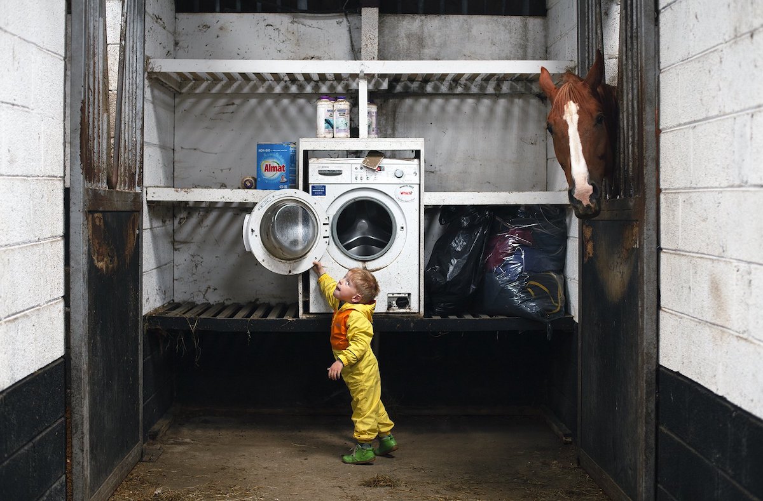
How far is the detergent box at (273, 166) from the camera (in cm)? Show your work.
Endpoints: (276, 143), (276, 190)
Actual size ~ 27.2 cm
Size in pixels = 190 - 143 = 47 px
Focal length ~ 680 px
Distance from the camera = focal length * actual size / size in pixels = 680 * 27.2 / 47 = 393.5 cm
